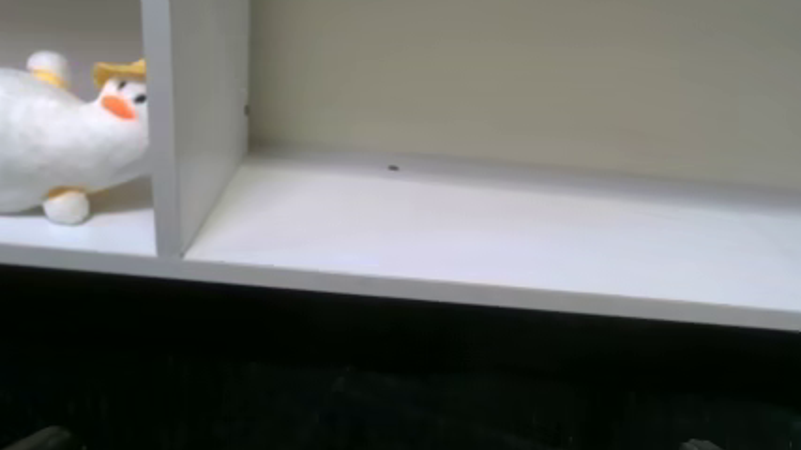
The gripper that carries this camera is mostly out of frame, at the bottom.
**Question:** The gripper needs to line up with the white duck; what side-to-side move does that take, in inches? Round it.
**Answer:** 7 inches left

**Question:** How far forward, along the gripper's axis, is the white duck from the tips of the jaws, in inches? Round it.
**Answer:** 8 inches

